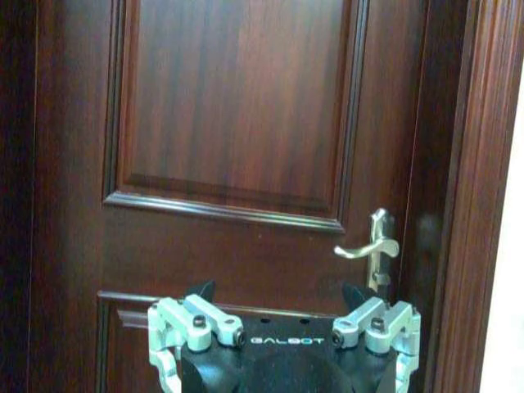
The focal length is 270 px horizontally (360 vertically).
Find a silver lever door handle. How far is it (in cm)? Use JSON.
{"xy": [388, 246], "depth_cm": 50.4}
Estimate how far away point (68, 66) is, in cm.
50.5
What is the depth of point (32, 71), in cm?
48.7
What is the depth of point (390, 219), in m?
0.535
